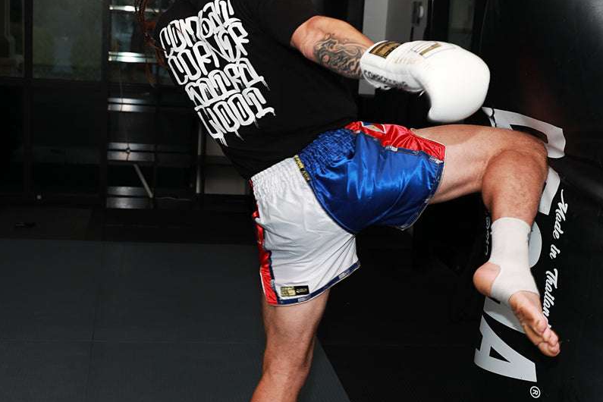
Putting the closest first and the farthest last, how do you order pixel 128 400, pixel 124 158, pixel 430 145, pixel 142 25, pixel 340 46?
1. pixel 340 46
2. pixel 430 145
3. pixel 142 25
4. pixel 128 400
5. pixel 124 158

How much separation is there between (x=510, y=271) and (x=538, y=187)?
24 cm

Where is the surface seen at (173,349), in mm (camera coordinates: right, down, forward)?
(-502, 583, 3470)

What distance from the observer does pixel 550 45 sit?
1.66 meters

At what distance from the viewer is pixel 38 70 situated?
6.42 metres

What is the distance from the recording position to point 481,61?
49.6 inches

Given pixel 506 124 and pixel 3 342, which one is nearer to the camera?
pixel 506 124

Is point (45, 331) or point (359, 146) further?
point (45, 331)

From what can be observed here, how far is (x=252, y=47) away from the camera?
5.70 ft

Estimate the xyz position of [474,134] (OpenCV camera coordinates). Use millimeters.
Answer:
(349, -134, 1765)

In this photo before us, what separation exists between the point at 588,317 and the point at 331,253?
559 mm

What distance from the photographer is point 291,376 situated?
2.01 meters

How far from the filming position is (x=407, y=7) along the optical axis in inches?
231

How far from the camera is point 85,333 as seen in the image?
11.8 feet

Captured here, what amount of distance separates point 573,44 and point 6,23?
5.46 meters

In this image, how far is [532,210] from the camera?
1544mm

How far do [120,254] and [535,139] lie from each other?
357 centimetres

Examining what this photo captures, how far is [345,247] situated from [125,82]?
15.8 feet

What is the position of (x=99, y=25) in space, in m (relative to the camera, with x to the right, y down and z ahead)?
(-1.42, -1.24, 6.39)

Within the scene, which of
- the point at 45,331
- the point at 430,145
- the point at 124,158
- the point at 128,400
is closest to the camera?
the point at 430,145

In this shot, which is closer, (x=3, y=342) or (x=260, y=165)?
(x=260, y=165)

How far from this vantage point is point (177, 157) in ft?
21.6

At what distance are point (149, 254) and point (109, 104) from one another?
6.09 feet
